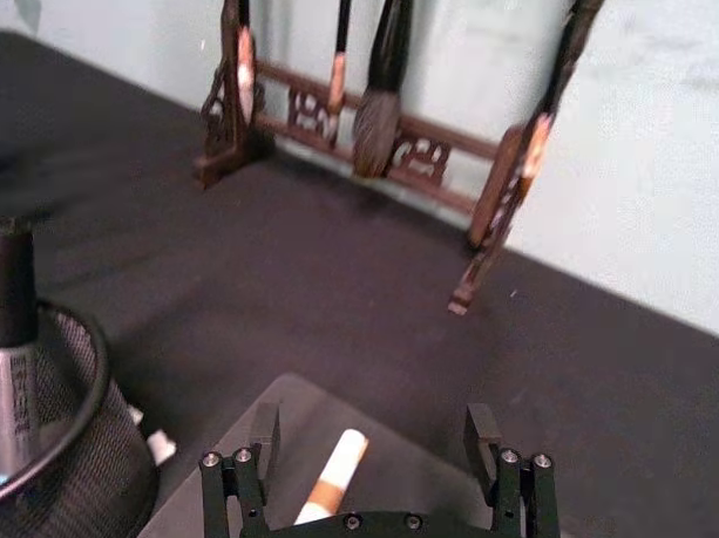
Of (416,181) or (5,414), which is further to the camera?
(416,181)

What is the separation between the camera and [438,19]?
0.336 m

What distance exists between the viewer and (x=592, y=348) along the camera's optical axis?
324mm

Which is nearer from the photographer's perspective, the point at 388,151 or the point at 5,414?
the point at 5,414

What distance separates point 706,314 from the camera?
341 mm

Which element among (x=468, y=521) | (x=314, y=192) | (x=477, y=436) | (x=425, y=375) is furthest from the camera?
(x=314, y=192)

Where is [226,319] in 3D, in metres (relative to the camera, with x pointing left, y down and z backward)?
(0.089, 0.034, -0.308)

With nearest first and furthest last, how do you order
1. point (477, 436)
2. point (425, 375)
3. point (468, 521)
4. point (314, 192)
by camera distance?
point (477, 436) → point (468, 521) → point (425, 375) → point (314, 192)

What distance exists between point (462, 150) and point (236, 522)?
26.2cm

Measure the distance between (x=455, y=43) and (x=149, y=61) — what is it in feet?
1.257

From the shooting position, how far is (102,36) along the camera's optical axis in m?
0.564

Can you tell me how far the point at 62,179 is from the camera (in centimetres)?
40.1

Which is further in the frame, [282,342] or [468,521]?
[282,342]

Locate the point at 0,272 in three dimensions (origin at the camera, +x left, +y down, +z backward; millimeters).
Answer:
(126, 1, -158)

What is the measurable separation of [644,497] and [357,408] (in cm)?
16.1

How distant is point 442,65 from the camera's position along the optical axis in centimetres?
35.2

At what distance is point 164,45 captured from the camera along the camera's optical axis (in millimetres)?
511

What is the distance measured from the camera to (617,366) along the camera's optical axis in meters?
0.314

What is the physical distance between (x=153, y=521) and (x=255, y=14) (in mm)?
412

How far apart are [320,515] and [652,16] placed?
328 mm

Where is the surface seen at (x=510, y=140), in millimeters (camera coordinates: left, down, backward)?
(-96, -82, -295)

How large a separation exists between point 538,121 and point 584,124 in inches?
2.71

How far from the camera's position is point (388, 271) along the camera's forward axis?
0.362 metres
